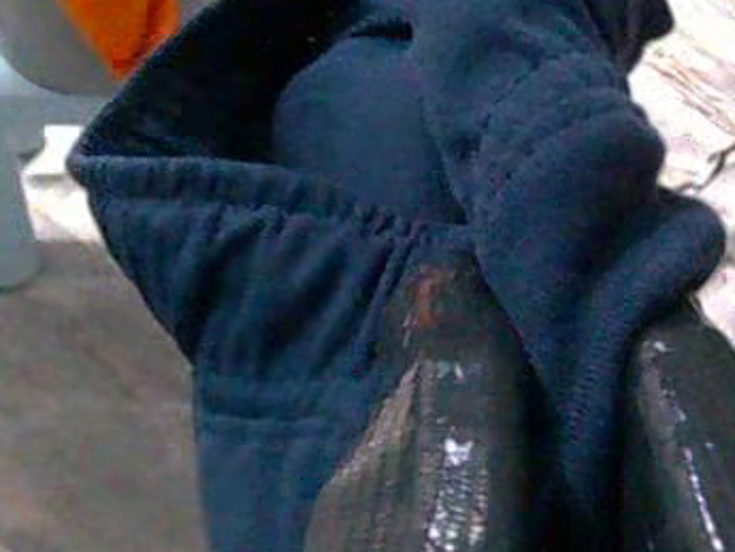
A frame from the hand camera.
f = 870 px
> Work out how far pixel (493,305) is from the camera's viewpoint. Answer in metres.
Its depth is about 0.072 metres.
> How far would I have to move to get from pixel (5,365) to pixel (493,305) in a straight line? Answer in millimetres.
About 1055 millimetres.
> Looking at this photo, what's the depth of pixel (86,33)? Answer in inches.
30.9 inches from the camera.
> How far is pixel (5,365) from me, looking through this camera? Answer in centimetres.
About 103.7 centimetres.
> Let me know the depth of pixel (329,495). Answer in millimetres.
Estimated at 66 millimetres.
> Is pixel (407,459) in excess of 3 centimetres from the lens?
Yes.
